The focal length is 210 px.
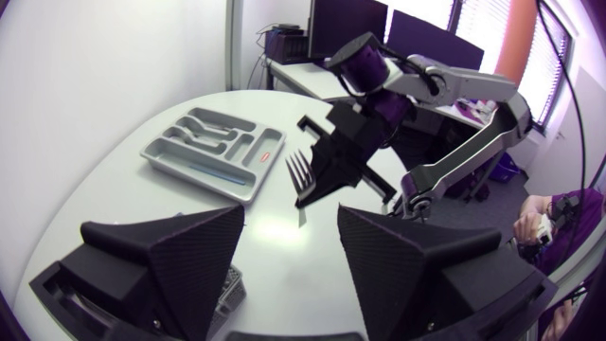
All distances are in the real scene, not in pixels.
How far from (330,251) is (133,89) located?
2.770ft

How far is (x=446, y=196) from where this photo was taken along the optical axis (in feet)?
4.931

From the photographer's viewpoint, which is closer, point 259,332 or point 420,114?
point 259,332

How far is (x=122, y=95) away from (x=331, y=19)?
1.113m

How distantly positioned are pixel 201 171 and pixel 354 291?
47.3 cm

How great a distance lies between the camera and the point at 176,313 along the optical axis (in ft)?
0.147

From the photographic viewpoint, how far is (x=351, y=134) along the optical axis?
20.3 centimetres

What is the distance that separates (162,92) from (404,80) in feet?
3.008

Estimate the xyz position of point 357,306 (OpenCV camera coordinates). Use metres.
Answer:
(0.120, 0.289, 0.321)

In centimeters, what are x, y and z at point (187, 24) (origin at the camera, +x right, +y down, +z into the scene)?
(-49.0, -60.1, 76.9)

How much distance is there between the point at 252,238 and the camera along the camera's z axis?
1.378 feet

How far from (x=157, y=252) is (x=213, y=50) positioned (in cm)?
123.3

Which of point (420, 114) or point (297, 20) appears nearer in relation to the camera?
point (297, 20)

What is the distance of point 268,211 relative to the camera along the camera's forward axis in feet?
1.567

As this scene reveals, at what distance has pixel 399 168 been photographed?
2.097 ft

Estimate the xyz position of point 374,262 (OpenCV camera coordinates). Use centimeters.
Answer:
(2.8, 3.8, 6.4)

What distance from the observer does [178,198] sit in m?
0.469

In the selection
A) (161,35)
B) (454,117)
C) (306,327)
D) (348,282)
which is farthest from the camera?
(454,117)

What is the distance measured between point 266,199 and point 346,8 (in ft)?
3.859

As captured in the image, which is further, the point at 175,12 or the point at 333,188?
the point at 175,12

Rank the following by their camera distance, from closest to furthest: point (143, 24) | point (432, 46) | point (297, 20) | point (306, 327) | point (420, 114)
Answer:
1. point (306, 327)
2. point (143, 24)
3. point (432, 46)
4. point (297, 20)
5. point (420, 114)

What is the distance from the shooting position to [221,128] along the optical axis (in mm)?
695

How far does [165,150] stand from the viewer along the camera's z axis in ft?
1.862
